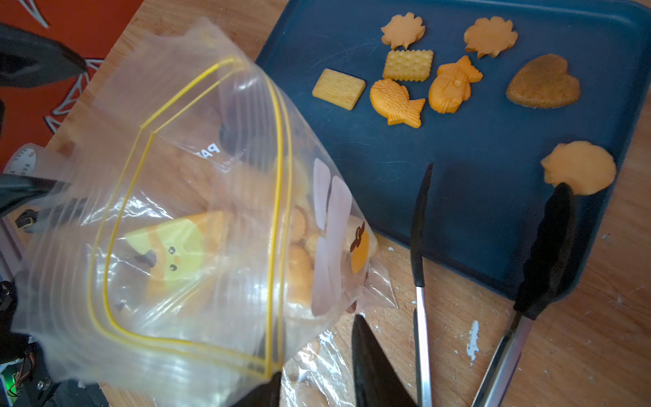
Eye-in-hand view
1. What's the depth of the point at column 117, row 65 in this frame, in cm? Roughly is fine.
approximately 44 centimeters
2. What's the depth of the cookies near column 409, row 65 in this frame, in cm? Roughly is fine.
approximately 25 centimeters
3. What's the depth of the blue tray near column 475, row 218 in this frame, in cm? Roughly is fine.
approximately 20 centimeters
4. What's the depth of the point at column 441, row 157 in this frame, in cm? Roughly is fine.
approximately 22 centimeters
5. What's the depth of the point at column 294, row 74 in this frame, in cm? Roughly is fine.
approximately 30 centimeters
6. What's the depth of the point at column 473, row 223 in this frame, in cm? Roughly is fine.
approximately 20 centimeters
